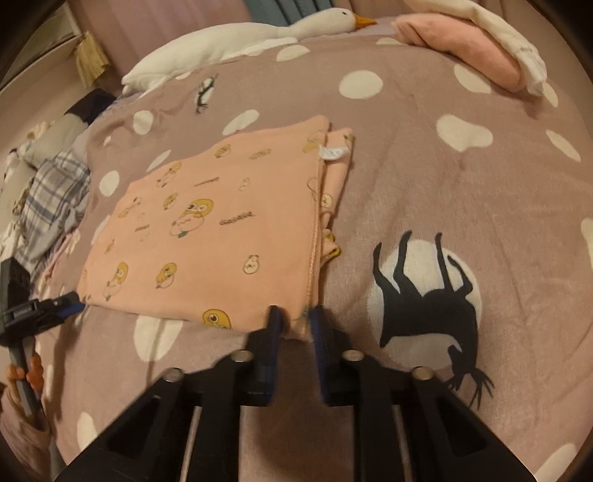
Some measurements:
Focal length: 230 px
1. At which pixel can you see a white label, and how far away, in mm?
(334, 152), 172 millimetres
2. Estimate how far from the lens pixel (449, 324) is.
93 millimetres
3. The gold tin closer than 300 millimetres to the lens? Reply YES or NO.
gold tin not found
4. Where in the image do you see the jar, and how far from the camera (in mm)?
jar not visible
